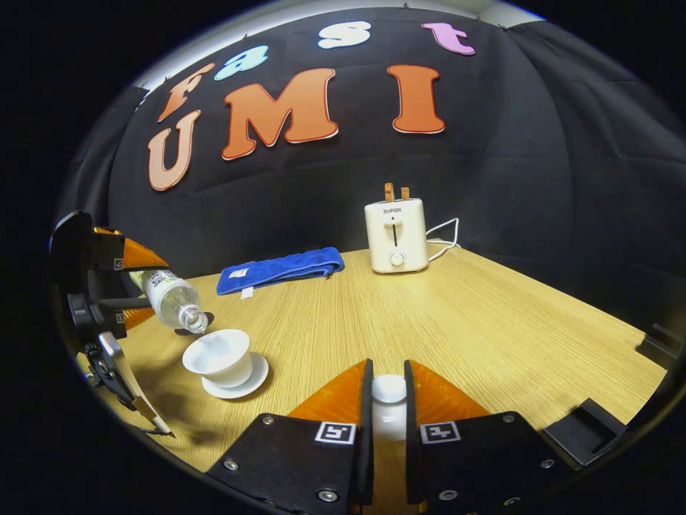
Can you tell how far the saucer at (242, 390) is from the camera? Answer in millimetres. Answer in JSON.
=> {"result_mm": 184}
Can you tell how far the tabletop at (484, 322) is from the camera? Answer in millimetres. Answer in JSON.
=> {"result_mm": 253}
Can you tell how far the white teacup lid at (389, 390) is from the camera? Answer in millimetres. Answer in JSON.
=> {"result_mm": 97}
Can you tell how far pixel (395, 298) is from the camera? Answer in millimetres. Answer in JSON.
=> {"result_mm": 382}
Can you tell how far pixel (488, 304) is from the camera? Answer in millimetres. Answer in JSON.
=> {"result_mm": 295}
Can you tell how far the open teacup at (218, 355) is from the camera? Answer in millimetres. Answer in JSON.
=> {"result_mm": 196}
